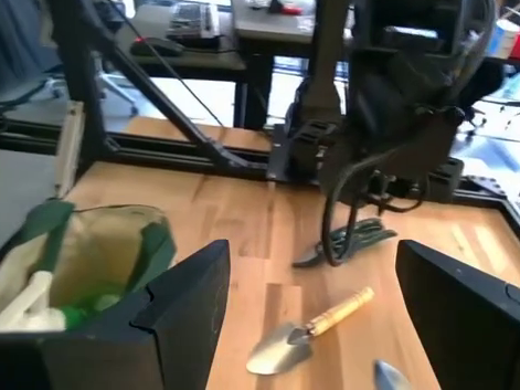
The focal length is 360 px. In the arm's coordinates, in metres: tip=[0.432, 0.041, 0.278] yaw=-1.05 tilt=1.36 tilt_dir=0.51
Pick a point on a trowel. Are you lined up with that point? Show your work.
Trowel: pixel (311, 326)
Where the gripper would land if it went straight down: below the picture
Error right in the picture: about 0.042 m
Error up in the picture: about 0.171 m
Picture right, in the arm's axes = (cos(yaw), sin(yaw)) = (cos(-1.05), sin(-1.05)) = (0.498, -0.867)
Picture up, in the arm's axes = (-sin(yaw), cos(yaw)) = (0.867, 0.498)
Move = error right * picture right + error up * picture up = 0.042 * (0.498, -0.867) + 0.171 * (0.867, 0.498) = (0.169, 0.049) m
Goal = tip + move = (0.432, 0.041) + (0.169, 0.049) = (0.601, 0.090) m
Length of the move = sqrt(0.169^2 + 0.049^2) = 0.176 m
Lined up (within 0.02 m)? 0.176 >= 0.02, so no
